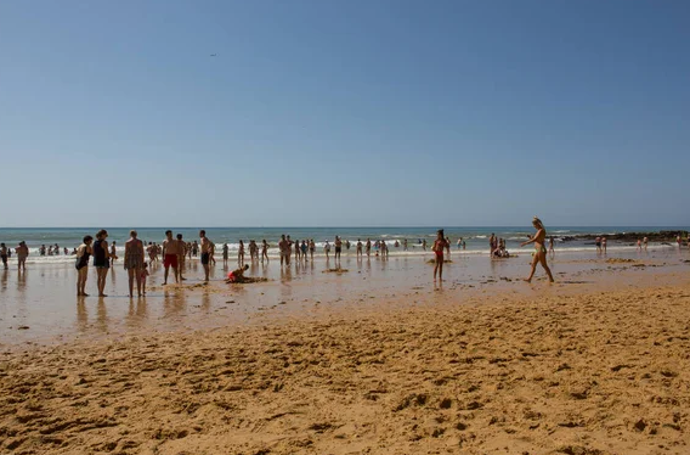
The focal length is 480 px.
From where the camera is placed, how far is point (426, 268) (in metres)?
24.3

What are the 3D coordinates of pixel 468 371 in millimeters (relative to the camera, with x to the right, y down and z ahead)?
(1383, 1616, 5424)

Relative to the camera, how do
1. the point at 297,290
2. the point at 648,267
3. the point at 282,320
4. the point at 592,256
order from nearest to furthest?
the point at 282,320 < the point at 297,290 < the point at 648,267 < the point at 592,256

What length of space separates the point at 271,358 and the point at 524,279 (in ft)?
44.7

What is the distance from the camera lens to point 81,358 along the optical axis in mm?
6661

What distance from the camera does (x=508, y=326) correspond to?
317 inches

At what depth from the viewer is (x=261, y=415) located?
431 centimetres

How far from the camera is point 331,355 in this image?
6.43 m

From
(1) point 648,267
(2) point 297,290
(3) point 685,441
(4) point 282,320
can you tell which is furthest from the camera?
(1) point 648,267

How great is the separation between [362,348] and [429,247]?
150ft

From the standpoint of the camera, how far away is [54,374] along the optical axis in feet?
19.3

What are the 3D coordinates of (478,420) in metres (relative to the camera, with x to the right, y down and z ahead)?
(1.10, 1.59, 4.00)

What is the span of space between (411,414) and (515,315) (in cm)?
567

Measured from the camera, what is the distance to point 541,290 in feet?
46.2

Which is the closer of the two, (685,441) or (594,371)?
(685,441)

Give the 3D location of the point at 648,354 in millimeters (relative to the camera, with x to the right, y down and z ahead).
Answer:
(3680, 1543, 5867)

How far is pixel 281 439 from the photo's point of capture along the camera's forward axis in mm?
3771

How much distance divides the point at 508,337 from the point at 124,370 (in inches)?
207

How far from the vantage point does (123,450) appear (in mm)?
3661

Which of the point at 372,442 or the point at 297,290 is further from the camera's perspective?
the point at 297,290

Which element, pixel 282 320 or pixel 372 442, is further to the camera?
pixel 282 320

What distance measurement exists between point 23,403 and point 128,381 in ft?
3.25

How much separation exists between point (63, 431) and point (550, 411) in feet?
13.5
